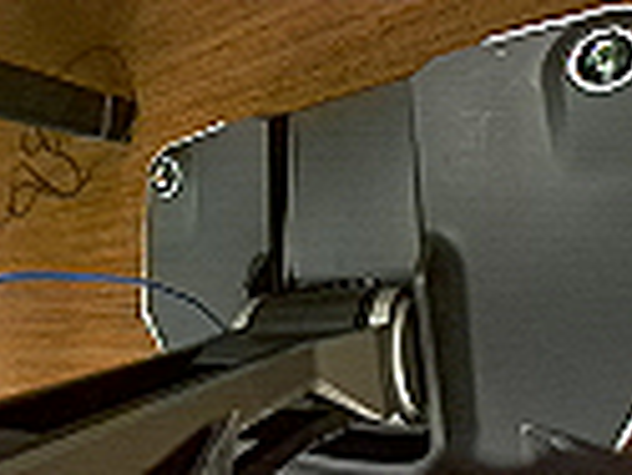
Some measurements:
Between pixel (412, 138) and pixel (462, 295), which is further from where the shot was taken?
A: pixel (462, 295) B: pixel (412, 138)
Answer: B: pixel (412, 138)
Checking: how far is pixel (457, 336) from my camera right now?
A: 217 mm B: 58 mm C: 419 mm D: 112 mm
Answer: C: 419 mm
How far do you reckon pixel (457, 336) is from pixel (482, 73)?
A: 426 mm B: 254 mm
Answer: B: 254 mm
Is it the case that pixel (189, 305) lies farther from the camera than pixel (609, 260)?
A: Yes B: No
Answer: A: Yes
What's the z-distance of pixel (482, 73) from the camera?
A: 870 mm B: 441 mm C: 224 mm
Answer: B: 441 mm
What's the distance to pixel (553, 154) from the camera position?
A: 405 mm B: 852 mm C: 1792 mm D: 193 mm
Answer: A: 405 mm
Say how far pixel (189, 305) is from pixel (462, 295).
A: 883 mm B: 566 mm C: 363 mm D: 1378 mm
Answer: C: 363 mm
